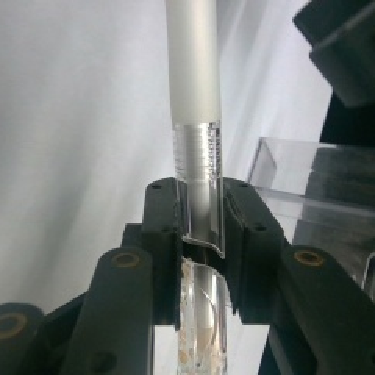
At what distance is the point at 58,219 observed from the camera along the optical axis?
111mm

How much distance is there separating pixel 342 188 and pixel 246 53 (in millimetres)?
105

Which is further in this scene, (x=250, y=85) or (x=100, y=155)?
(x=250, y=85)

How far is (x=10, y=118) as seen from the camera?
0.09 meters

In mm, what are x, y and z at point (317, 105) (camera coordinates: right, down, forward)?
(149, -94, 398)

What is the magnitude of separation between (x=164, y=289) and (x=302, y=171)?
0.19m

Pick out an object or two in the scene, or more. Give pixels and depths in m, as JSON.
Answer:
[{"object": "slim pen", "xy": [192, 86], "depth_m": 0.083}]

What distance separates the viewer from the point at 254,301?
0.08m

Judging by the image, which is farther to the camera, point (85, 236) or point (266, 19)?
point (266, 19)

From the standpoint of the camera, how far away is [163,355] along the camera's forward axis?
0.591 feet

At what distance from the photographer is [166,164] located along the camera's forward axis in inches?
6.24

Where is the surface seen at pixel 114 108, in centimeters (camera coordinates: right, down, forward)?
(-2.7, -2.9, 12.4)

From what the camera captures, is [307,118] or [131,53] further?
[307,118]

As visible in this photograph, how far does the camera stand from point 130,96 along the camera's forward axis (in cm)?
13.0

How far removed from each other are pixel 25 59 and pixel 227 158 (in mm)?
141

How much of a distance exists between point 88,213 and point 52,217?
16 mm

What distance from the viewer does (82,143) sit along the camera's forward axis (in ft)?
0.37

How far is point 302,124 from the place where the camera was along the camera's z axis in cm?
35.5
